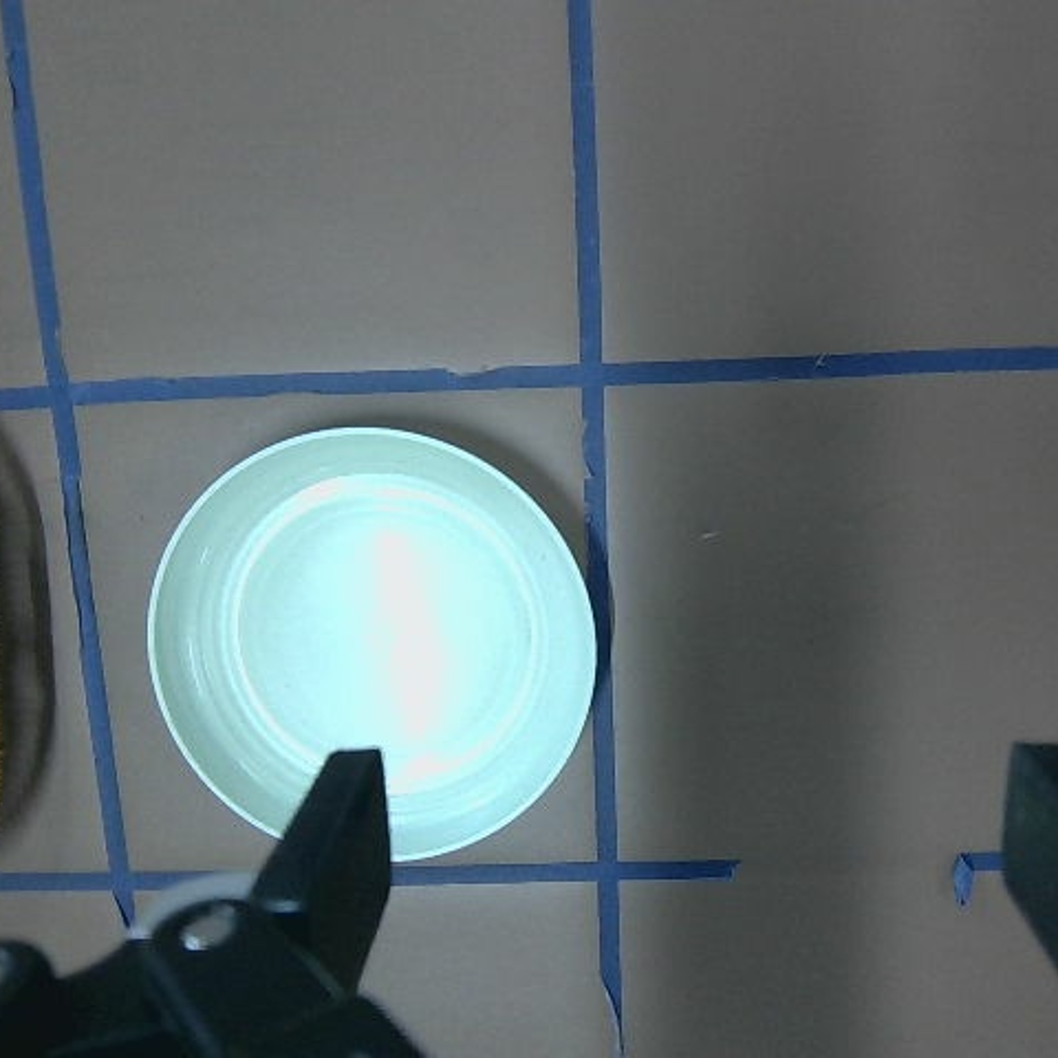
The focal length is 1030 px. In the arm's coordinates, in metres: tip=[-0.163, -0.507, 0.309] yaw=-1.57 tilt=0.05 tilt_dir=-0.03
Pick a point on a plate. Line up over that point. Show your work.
Plate: pixel (364, 589)
Where the gripper would land: (660, 506)
Error right in the picture ≈ -0.133 m
Error up in the picture ≈ -0.035 m
Picture right, in the arm's axes = (cos(yaw), sin(yaw)) = (cos(-1.57), sin(-1.57)) = (0.001, -1.000)
Picture up, in the arm's axes = (-sin(yaw), cos(yaw)) = (1.000, 0.001)
Move = error right · picture right + error up · picture up = -0.133 · (0.001, -1.000) + (-0.035) · (1.000, 0.001) = (-0.035, 0.133) m
Target = tip + move = (-0.163, -0.507) + (-0.035, 0.133) = (-0.198, -0.374) m
Length of the move = √((-0.035)² + 0.133²) = 0.138 m
Lined up to begin with (within 0.02 m)? 0.138 ≥ 0.02, so no
